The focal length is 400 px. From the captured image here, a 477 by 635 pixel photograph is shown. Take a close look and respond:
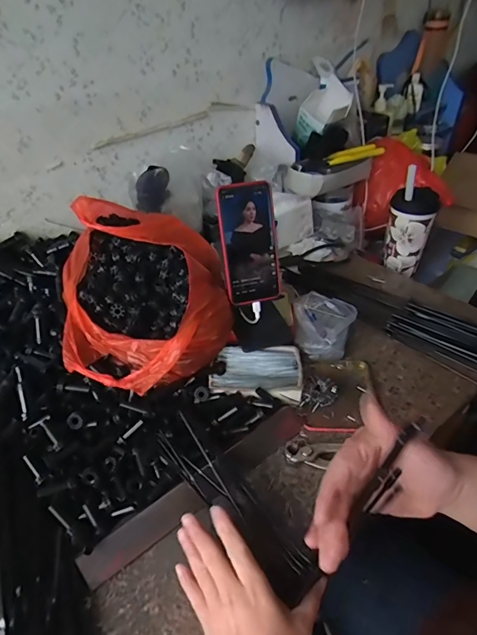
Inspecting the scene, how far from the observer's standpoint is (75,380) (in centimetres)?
50.2

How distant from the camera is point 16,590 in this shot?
35.7 cm

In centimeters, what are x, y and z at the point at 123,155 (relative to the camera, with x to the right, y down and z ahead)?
(-21.8, -30.7, 76.4)

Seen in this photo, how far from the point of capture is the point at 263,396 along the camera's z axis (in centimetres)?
53.2

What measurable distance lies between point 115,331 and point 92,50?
470 millimetres

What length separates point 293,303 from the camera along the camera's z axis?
680 mm

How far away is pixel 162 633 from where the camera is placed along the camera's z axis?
369 millimetres

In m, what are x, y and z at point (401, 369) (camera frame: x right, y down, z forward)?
(0.241, 0.077, 0.597)

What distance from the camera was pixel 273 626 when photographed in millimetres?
328

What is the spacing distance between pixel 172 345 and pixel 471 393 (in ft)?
1.360

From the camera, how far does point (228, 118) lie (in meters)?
0.860

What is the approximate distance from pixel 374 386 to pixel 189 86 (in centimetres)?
64.9

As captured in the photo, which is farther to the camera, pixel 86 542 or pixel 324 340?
pixel 324 340

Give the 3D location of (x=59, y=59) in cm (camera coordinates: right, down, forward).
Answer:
(-28.0, -40.3, 62.9)

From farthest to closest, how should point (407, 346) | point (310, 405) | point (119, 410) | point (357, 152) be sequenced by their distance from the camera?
point (357, 152) > point (407, 346) > point (310, 405) > point (119, 410)

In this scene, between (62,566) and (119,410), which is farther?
(119,410)

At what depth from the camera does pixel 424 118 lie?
1187 mm

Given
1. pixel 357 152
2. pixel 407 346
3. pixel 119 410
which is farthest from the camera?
pixel 357 152

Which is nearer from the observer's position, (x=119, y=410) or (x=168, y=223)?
(x=119, y=410)

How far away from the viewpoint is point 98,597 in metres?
0.395

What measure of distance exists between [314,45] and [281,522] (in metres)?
0.951

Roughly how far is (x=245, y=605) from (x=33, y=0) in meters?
0.792

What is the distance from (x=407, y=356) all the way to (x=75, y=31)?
28.15 inches
